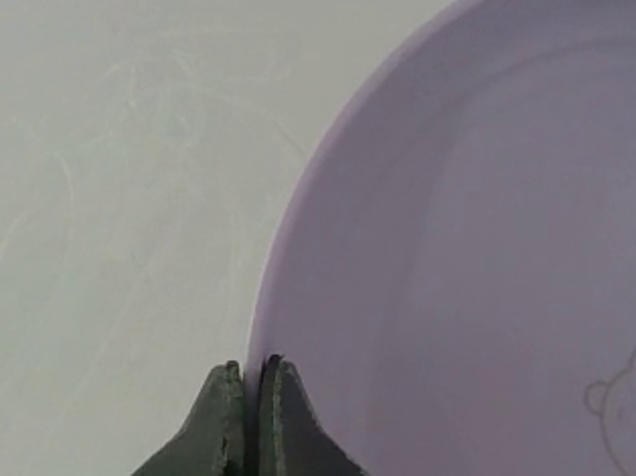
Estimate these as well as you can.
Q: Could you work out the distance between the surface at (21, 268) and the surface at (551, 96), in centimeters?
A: 35.1 cm
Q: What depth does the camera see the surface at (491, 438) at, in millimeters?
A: 176 mm
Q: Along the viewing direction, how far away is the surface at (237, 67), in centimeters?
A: 45.8 cm
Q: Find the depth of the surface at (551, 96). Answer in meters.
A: 0.180 m
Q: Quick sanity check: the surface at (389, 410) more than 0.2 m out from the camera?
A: nope
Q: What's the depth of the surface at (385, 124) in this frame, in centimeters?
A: 16.9 cm
